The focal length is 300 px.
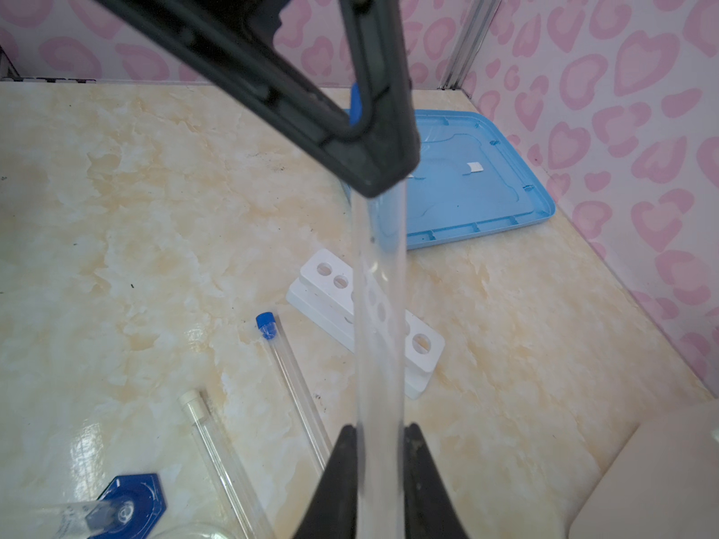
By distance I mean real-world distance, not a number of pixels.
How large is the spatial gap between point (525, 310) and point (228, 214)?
1.204 ft

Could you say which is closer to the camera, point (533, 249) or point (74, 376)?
point (74, 376)

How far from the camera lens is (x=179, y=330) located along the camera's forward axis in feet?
0.890

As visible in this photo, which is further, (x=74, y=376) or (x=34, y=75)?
(x=34, y=75)

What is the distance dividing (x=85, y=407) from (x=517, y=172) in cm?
59.9

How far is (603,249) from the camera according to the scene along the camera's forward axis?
47.6 centimetres

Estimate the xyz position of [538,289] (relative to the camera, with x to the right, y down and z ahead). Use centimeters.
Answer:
(24.0, 2.6, 38.8)

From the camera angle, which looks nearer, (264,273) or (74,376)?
(74,376)

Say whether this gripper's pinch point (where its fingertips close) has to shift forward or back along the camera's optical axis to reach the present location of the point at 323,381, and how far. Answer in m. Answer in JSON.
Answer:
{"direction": "forward", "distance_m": 0.180}

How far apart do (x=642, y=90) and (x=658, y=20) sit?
76 millimetres

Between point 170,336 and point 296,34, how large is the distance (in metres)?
0.493

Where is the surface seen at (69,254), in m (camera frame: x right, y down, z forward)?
(-0.256, -0.013, 0.285)

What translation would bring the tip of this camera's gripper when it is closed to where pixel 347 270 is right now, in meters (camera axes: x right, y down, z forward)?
(-0.015, -0.050, 0.185)

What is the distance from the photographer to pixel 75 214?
0.304 metres

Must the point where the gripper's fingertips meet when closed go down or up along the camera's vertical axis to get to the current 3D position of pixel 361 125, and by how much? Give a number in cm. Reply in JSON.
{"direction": "up", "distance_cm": 7.9}

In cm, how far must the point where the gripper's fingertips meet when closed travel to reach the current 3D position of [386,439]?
1.2

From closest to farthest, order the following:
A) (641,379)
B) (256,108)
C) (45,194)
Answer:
(256,108) → (45,194) → (641,379)

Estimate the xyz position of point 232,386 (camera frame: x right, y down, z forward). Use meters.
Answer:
(-0.104, 0.091, 0.257)

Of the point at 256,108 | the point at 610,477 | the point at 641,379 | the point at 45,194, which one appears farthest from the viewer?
the point at 641,379

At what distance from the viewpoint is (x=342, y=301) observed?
0.262m

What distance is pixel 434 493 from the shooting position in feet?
0.215

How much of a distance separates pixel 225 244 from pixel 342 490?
297 millimetres

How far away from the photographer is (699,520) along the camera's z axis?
166 millimetres

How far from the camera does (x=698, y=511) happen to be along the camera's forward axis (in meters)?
0.171

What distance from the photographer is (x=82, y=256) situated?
28.6cm

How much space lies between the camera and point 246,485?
0.226 m

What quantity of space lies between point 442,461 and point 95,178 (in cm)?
42.9
